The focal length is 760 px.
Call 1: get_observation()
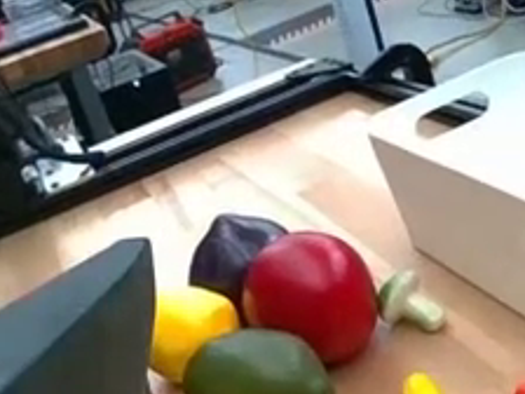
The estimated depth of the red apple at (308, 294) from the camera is thirty-eight centimetres.
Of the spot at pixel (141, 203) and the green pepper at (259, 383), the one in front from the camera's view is the green pepper at (259, 383).
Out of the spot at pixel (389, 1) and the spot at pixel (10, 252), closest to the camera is the spot at pixel (10, 252).
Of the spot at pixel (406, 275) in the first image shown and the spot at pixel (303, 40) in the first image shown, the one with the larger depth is the spot at pixel (303, 40) in the first image shown.
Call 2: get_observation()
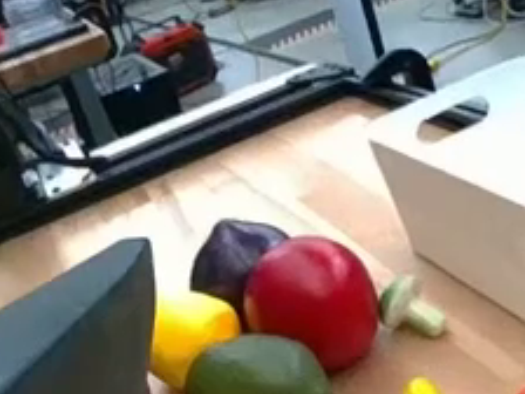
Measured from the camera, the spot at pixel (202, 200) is seventy centimetres away.
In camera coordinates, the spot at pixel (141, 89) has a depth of two hundred eighty-one centimetres.
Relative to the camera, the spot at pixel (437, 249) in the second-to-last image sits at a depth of forty-four centimetres.
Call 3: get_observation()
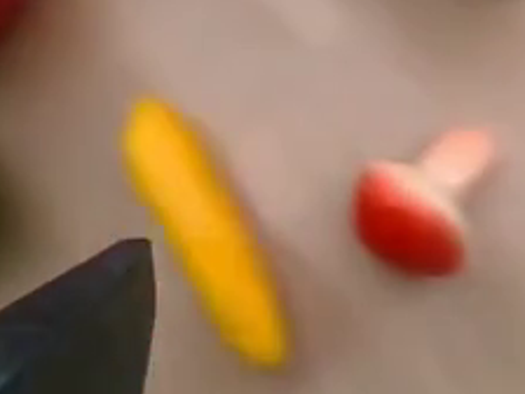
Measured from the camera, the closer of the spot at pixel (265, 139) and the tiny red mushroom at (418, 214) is the tiny red mushroom at (418, 214).
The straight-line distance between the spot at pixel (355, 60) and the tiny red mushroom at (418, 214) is four centimetres.
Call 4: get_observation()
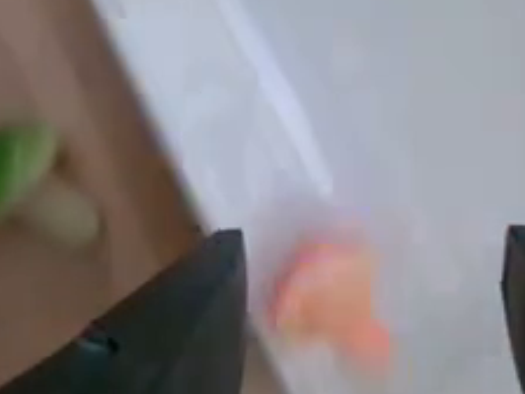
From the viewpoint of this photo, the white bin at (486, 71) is twenty-one centimetres away.
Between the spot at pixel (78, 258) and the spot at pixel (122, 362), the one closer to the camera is the spot at pixel (122, 362).
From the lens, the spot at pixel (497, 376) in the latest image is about twenty-two centimetres away.
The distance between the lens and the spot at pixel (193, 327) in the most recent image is eight centimetres.
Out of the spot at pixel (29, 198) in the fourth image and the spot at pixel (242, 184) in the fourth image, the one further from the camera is the spot at pixel (242, 184) in the fourth image.
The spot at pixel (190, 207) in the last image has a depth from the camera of twenty-one centimetres.
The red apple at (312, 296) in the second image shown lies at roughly thirty-eight centimetres from the camera.
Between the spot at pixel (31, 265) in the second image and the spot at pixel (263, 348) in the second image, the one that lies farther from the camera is the spot at pixel (31, 265) in the second image.
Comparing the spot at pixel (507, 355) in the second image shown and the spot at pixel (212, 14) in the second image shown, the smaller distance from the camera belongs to the spot at pixel (507, 355) in the second image shown.
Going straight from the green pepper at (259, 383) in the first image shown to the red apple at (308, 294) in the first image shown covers six centimetres.
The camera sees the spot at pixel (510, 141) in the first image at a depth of fifty-one centimetres.
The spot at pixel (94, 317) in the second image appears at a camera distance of eight centimetres.
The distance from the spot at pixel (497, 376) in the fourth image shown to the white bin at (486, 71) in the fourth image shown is nine centimetres.
